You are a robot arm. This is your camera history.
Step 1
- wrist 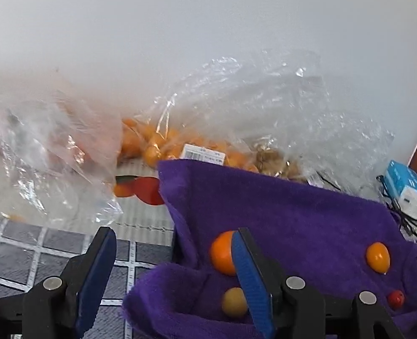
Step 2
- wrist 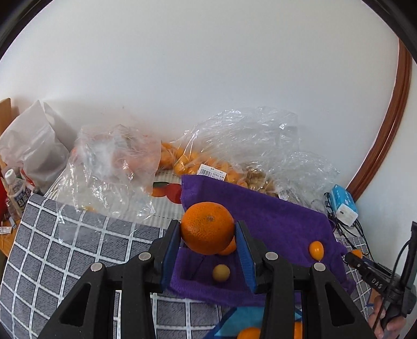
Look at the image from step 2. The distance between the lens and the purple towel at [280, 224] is 309 mm.
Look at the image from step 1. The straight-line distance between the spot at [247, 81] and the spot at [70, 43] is 279 mm.
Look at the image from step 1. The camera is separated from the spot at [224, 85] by 357 mm.
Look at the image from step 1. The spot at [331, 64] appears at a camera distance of 410 mm.
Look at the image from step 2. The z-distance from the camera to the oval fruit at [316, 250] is 245 mm.
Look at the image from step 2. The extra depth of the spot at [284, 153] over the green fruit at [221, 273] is 208 mm.
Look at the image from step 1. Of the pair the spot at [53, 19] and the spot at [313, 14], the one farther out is the spot at [313, 14].
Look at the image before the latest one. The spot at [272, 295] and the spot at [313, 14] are 446 mm apart.
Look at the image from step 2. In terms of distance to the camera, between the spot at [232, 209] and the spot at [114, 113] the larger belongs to the spot at [114, 113].
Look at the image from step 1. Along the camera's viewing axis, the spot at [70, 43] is 327 mm out.
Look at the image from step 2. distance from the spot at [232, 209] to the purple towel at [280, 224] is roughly 113 mm
